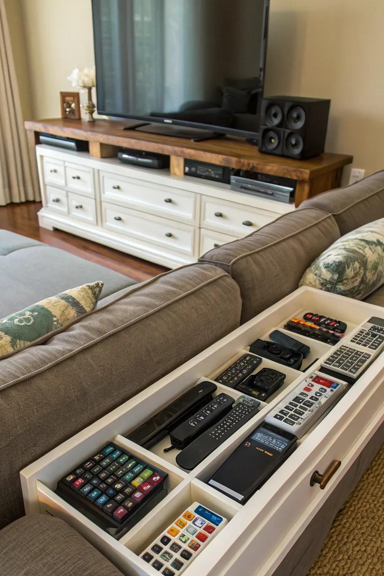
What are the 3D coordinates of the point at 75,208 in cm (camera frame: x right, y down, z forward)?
(-84, -58, 368)

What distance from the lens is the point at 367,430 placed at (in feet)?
3.69

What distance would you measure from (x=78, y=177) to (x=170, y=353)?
109 inches

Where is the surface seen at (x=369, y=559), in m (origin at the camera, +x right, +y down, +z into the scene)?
(0.42, 0.64, 1.19)

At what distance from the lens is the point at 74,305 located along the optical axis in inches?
47.4

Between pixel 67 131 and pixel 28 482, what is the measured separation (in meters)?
3.11

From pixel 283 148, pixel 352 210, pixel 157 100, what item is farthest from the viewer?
pixel 157 100

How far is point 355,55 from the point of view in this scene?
8.71 ft

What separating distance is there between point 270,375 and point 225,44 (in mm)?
2291

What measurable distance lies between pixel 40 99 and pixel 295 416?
4.32 metres

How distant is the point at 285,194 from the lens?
2561 millimetres

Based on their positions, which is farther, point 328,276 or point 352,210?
point 352,210

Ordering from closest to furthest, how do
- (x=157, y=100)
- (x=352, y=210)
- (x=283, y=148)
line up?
(x=352, y=210) < (x=283, y=148) < (x=157, y=100)

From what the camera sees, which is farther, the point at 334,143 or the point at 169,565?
the point at 334,143

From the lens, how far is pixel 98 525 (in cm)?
75

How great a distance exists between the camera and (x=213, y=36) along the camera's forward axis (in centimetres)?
285

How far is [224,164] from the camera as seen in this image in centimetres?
270

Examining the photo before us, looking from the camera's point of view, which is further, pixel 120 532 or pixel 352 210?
pixel 352 210

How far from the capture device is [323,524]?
110cm

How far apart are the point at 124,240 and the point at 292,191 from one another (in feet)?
4.23

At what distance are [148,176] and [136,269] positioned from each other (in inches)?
23.0

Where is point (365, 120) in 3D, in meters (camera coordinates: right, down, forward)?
(0.92, -0.89, 2.72)

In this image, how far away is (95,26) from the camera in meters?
3.39
